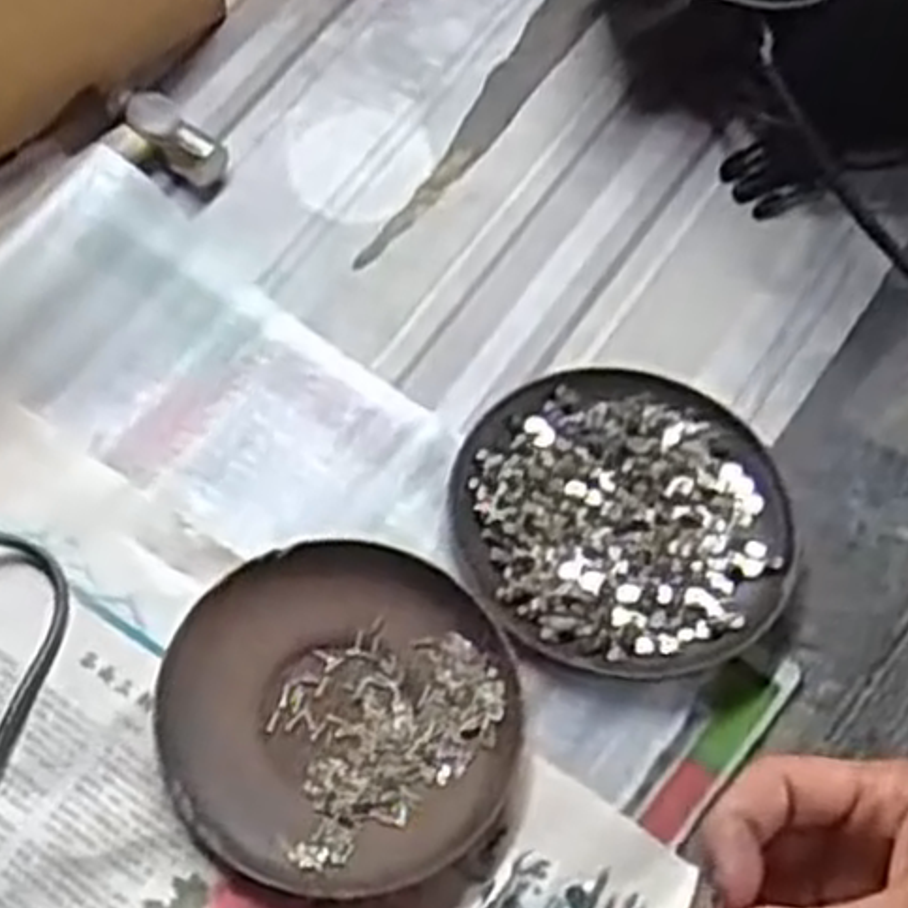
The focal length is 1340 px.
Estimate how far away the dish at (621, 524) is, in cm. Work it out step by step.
Edge pixels: (448, 522), (792, 522)
Actual size ≈ 12.1 cm
Size in pixels = 792 − 448 = 344 px
Distance = focal length × actual size ÷ size in pixels = 1340 × 12.1 ÷ 344 = 47.1 cm
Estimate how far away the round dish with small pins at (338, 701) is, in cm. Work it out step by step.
Edge pixels: (152, 721), (526, 721)
Actual size ≈ 12.4 cm
Size in pixels = 526 − 152 = 374 px
Distance = focal length × actual size ÷ size in pixels = 1340 × 12.4 ÷ 374 = 44.4 cm
